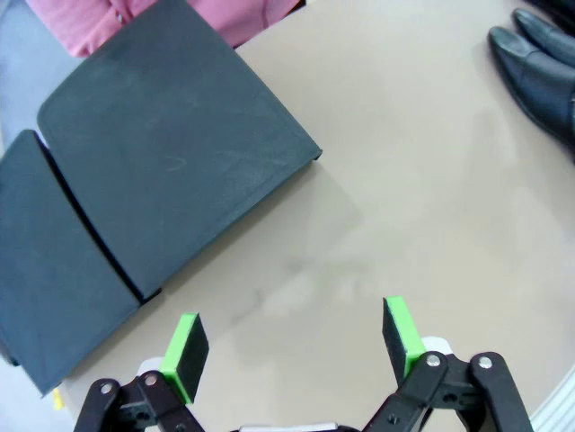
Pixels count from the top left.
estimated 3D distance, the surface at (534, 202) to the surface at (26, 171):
580 mm
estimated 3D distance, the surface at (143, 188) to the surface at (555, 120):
453 mm
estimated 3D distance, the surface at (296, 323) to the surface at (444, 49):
384 mm
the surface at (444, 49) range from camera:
354 mm
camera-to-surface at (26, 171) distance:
276 mm
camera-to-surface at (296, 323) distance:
319 mm
